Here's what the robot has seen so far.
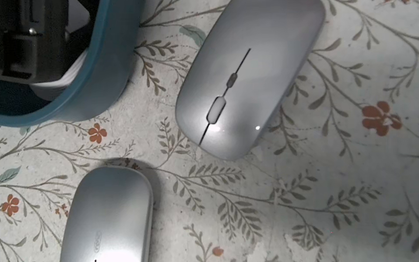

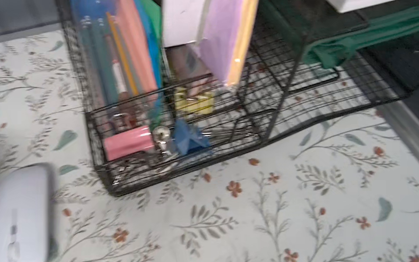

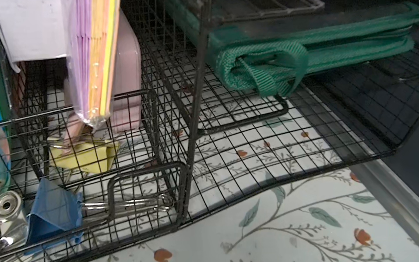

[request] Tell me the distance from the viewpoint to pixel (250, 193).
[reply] 245 mm
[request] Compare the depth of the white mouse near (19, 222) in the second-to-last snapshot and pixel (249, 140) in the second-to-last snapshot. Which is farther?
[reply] pixel (249, 140) in the second-to-last snapshot
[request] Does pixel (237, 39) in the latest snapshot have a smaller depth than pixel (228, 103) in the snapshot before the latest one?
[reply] yes
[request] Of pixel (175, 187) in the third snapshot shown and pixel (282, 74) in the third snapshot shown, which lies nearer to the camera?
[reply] pixel (282, 74) in the third snapshot shown
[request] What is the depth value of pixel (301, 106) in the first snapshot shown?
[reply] 188 mm
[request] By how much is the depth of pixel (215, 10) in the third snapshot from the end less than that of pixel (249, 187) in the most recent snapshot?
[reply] 46 mm
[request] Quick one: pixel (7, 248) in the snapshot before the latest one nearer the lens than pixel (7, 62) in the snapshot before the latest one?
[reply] yes
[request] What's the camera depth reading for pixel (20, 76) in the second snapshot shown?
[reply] 397 mm
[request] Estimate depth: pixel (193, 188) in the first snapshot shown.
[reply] 194 mm
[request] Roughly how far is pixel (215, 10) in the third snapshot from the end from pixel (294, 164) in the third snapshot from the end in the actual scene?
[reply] 110 mm
